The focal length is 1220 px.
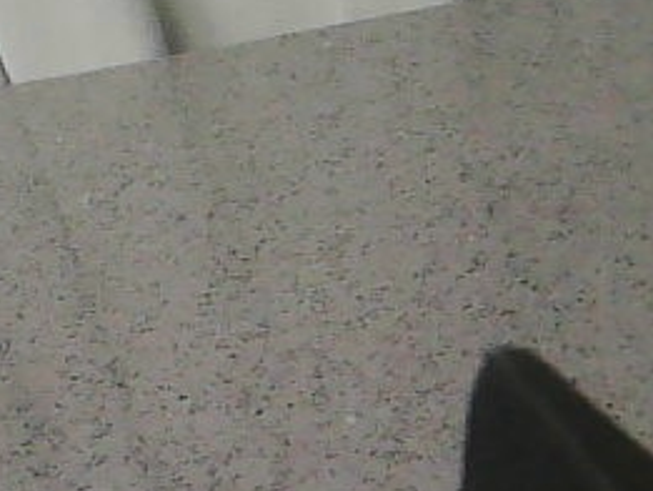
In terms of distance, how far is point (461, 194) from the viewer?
0.50m

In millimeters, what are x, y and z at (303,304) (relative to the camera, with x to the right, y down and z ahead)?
(-9, 22, 465)

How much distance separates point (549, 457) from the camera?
0.312ft

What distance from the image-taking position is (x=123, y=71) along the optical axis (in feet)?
2.18

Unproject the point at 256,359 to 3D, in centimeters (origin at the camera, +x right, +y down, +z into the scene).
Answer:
(-2.5, 4.1, 44.6)

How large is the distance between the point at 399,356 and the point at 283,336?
46mm

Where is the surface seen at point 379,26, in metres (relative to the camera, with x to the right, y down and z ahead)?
(0.028, -0.115, 0.638)

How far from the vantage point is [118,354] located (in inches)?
18.37

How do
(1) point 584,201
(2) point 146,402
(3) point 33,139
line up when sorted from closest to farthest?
1. (2) point 146,402
2. (1) point 584,201
3. (3) point 33,139

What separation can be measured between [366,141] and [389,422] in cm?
17.5

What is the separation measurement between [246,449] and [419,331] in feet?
0.25

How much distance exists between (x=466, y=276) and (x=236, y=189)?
12.8cm

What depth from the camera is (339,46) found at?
0.63 metres

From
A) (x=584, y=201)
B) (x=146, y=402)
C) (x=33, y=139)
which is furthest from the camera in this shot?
(x=33, y=139)

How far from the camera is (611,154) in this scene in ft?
1.64

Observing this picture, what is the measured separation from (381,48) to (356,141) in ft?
0.28

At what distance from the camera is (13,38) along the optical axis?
0.67 metres

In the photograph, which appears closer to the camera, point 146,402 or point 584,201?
point 146,402

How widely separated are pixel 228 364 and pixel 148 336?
41 mm

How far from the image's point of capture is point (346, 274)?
1.559ft

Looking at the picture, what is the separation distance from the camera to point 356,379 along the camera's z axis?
0.43 m
